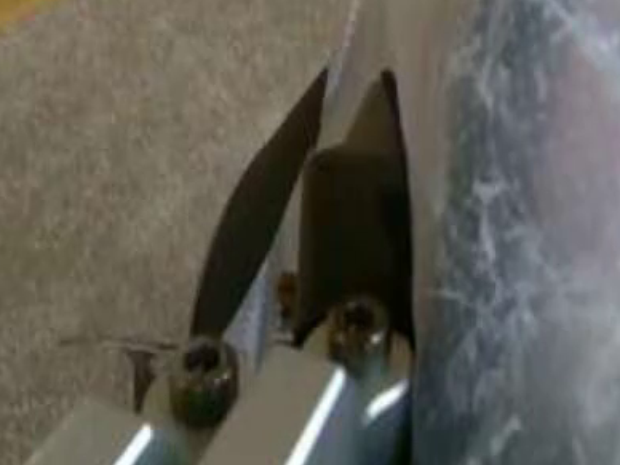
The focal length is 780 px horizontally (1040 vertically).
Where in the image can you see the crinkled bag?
(616, 90)

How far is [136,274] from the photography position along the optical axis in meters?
0.401

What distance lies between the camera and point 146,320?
39.5 centimetres

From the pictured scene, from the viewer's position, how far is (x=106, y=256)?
39.9cm

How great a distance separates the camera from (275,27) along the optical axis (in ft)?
1.595

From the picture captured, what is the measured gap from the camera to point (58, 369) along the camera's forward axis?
0.372 meters

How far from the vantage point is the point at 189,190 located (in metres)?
0.427

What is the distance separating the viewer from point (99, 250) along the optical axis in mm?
399

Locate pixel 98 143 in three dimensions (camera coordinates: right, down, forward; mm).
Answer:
(-113, -37, 418)

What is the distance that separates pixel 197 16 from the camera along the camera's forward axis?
1.537ft
